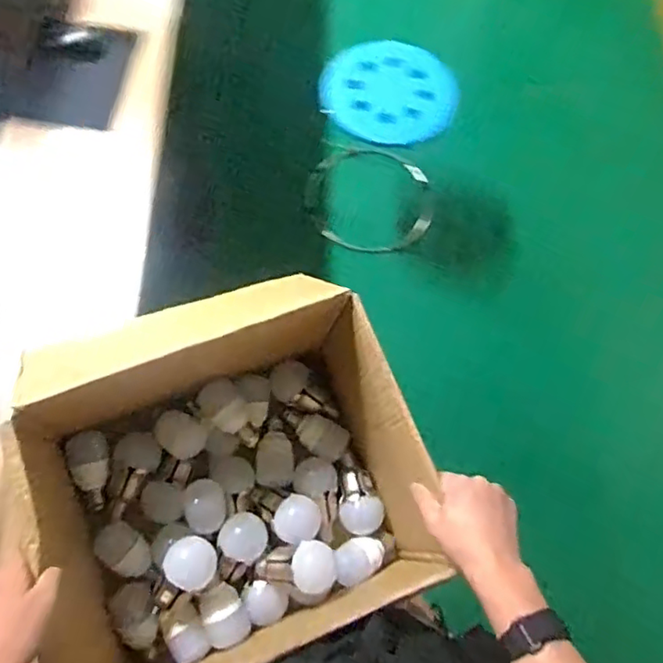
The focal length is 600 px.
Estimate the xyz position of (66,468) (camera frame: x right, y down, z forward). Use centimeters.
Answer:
(-32.3, 16.7, 73.6)

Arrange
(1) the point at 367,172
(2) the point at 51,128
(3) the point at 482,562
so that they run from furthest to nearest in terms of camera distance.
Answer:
1. (1) the point at 367,172
2. (2) the point at 51,128
3. (3) the point at 482,562

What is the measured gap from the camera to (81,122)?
42.42 inches

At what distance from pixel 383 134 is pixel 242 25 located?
2.047ft

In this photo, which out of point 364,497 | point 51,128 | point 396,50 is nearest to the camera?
point 364,497

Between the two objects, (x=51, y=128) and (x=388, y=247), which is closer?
(x=51, y=128)

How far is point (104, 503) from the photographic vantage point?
760 millimetres

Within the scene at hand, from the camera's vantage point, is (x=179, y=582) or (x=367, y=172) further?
(x=367, y=172)

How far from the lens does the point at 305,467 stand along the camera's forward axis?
0.81 metres

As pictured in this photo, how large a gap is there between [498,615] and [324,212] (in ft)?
5.46

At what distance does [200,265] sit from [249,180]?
1.090 ft

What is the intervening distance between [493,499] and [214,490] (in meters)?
0.33

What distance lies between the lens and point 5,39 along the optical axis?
107.0 centimetres

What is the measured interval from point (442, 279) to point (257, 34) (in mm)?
966

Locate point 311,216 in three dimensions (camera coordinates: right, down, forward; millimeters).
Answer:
(-68, -393, 2072)

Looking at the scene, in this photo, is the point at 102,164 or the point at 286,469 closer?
the point at 286,469

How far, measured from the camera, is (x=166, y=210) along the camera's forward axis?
199.6 centimetres

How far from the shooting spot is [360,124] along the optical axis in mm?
1588

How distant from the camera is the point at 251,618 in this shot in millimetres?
725

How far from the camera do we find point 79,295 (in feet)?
3.38

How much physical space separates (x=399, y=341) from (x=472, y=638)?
58.17 inches

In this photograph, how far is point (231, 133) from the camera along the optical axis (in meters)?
1.97

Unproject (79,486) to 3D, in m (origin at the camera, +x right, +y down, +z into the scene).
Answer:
(-0.310, 0.191, 0.742)
